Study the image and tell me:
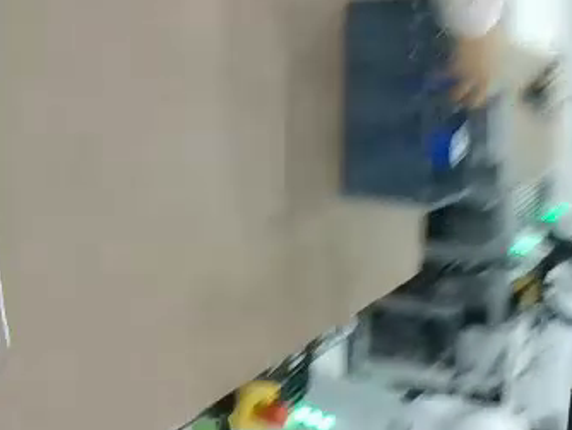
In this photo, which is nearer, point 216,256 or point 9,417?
point 9,417

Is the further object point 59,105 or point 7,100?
point 59,105

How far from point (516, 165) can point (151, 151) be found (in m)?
2.045

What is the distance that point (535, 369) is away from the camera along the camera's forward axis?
2553mm

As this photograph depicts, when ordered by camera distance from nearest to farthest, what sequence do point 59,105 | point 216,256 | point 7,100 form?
point 7,100, point 59,105, point 216,256

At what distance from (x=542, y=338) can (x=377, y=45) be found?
2.149 metres

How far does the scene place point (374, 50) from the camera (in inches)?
30.60

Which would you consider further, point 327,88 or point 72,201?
point 327,88

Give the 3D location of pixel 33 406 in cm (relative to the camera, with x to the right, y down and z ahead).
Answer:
(-21.2, 15.4, 46.8)

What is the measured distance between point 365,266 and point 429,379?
6.912 ft

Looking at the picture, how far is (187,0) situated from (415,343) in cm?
272.4

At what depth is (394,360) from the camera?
3.115 meters

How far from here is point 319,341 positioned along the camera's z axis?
109.0 centimetres

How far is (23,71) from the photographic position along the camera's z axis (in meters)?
0.434

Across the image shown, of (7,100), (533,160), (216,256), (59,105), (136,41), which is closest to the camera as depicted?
(7,100)

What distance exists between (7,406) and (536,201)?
2672 millimetres

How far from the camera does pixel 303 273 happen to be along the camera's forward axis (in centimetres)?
80.8

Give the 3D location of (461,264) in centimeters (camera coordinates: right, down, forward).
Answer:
(80.4, 22.9, 277.2)

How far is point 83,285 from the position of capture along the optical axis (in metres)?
0.507

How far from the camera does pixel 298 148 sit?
0.764m

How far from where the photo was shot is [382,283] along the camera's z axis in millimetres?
1018

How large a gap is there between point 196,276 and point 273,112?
0.211 m

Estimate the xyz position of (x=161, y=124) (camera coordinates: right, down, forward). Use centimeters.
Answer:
(-11.6, -8.4, 56.7)
